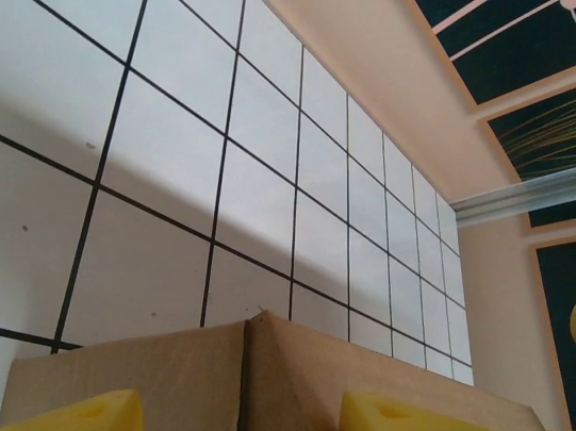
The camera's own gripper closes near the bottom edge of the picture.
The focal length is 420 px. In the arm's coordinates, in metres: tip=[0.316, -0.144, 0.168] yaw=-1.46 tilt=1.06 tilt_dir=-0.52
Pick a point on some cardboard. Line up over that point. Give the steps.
Cardboard: pixel (184, 373)
Going straight down, the gripper lands at: (199, 410)
Gap right in the image ≈ 0.006 m (measured parallel to the ground, though from here the point appears left of the landing spot)
Gap up in the image ≈ 0.009 m
Image right, in the arm's axes = (cos(yaw), sin(yaw)) = (cos(-1.46), sin(-1.46)) = (0.111, -0.994)
Image up, in the arm's axes = (-sin(yaw), cos(yaw)) = (0.994, 0.111)
Move = gap right × image right + gap up × image up = 0.006 × (0.111, -0.994) + 0.009 × (0.994, 0.111) = (0.010, -0.005) m
Goal = tip + move = (0.316, -0.144) + (0.010, -0.005) = (0.326, -0.149) m
Distance to move = √(0.010² + (-0.005)²) = 0.011 m
Lined up before moving (within 0.02 m)? 0.011 < 0.02, so yes
